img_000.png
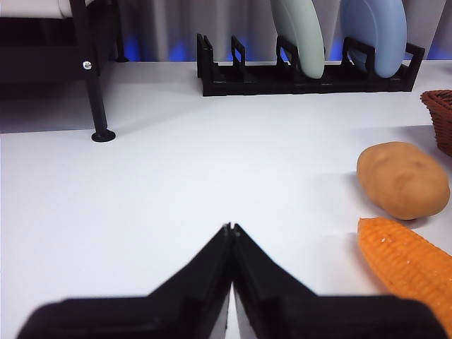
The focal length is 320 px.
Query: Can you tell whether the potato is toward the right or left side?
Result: Right
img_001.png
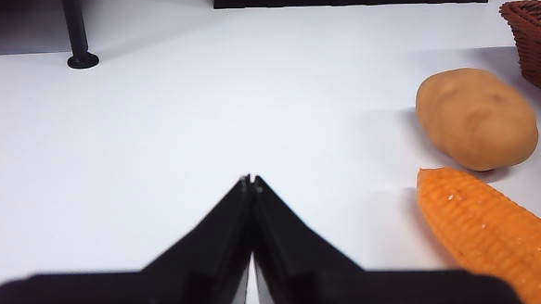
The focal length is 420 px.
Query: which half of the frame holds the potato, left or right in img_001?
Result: Right
